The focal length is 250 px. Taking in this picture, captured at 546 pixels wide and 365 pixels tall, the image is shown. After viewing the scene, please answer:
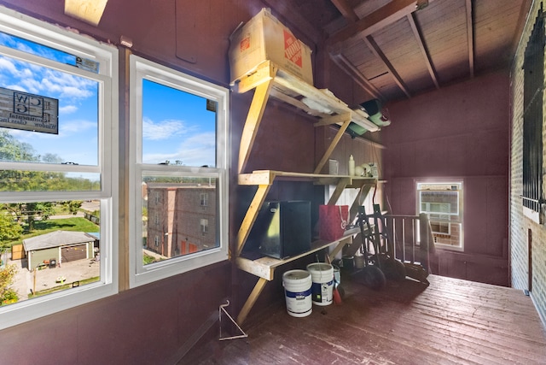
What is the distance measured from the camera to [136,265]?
4.95ft

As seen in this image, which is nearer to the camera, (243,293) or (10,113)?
(10,113)

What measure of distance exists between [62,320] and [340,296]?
7.67 ft

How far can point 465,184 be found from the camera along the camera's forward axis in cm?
485

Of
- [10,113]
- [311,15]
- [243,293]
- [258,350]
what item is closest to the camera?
[10,113]

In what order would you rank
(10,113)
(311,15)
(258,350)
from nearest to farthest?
(10,113), (258,350), (311,15)

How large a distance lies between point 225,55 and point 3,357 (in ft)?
7.20

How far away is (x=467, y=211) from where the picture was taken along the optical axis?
4824mm

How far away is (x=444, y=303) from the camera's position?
2590 millimetres

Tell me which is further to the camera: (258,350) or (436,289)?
(436,289)

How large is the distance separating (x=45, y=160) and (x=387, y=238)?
346cm

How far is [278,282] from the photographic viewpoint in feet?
8.55

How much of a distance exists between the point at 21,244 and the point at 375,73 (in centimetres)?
472

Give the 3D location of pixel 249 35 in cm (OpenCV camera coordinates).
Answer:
(-17, -109, 182)

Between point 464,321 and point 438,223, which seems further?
point 438,223

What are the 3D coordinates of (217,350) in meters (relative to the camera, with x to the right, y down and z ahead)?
(-0.41, 1.24, 1.82)

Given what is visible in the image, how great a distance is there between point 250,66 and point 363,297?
258 cm

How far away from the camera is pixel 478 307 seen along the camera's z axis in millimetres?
2506

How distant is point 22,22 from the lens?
3.72 ft

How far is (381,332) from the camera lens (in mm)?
2062

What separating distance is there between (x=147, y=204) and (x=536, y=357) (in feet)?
9.62

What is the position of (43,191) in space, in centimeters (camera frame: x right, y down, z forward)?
(-112, 5, 120)

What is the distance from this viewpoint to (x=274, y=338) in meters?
1.98
